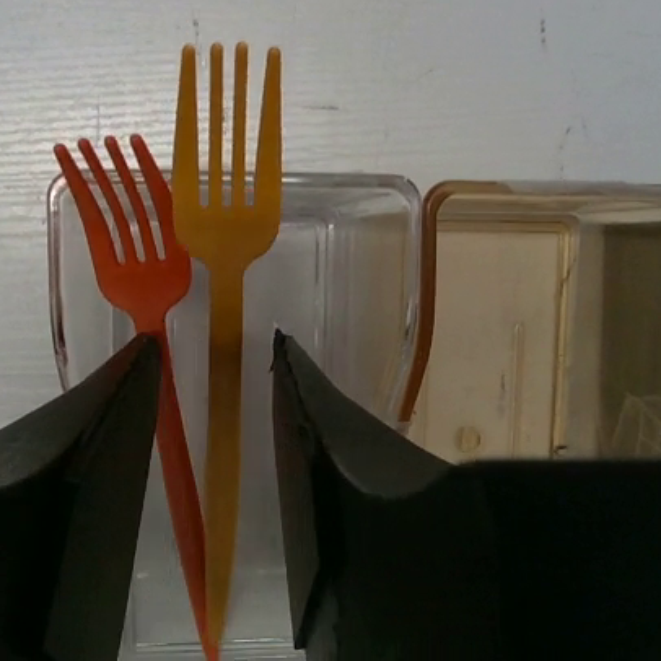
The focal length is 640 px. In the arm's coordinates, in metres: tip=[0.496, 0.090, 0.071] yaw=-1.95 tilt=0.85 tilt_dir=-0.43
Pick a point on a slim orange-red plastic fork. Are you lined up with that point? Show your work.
Slim orange-red plastic fork: at (145, 285)
Going straight down, the gripper lands at: (214, 350)
Offset right in the image ≈ -0.017 m
Offset up in the image ≈ 0.015 m
Image right, in the arm's axes = (cos(yaw), sin(yaw)) = (cos(-1.95), sin(-1.95)) = (-0.370, -0.929)
Image up, in the arm's axes = (-sin(yaw), cos(yaw)) = (0.929, -0.370)
Move = offset right × image right + offset up × image up = -0.017 × (-0.370, -0.929) + 0.015 × (0.929, -0.370) = (0.020, 0.010) m
Goal = tip + move = (0.496, 0.090) + (0.020, 0.010) = (0.516, 0.100) m
Distance to move = √(0.020² + 0.010²) = 0.022 m
Lined up (within 0.02 m)? 0.022 ≥ 0.02, so no
